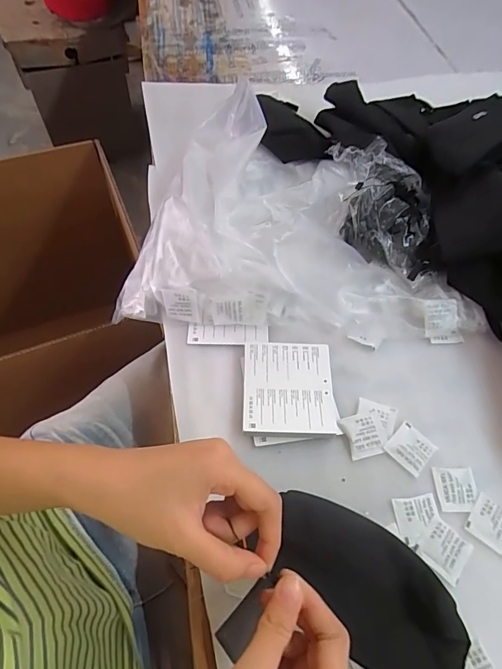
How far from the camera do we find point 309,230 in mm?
417

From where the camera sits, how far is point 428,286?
48.5 centimetres

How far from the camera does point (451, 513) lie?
37.0 centimetres

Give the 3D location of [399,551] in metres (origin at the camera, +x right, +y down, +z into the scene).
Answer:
(0.117, 0.170, 0.321)

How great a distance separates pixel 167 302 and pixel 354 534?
29.0 cm

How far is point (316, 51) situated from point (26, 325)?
100.7cm

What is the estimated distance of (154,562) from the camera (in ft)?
1.390

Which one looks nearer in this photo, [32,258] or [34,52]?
[32,258]

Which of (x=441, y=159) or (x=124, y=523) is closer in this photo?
(x=124, y=523)

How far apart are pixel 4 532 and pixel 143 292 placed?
255 millimetres

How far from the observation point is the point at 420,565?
31.7cm

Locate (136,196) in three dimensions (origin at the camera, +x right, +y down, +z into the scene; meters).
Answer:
(-0.531, -0.639, 1.886)

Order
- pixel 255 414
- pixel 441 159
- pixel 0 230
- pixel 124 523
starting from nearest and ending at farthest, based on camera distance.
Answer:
1. pixel 124 523
2. pixel 255 414
3. pixel 441 159
4. pixel 0 230

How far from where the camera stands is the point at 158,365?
0.530 meters

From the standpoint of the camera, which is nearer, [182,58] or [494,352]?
[494,352]

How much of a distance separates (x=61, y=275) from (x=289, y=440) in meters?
0.890

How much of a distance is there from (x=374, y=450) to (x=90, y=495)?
264mm

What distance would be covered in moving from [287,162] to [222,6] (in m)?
0.575

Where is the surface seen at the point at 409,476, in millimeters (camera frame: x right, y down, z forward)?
(149, 133, 384)

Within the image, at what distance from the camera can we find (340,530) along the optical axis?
0.330m

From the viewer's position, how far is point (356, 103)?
0.603 meters

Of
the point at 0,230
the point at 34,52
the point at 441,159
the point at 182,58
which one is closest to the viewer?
the point at 441,159

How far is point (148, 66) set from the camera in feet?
2.549
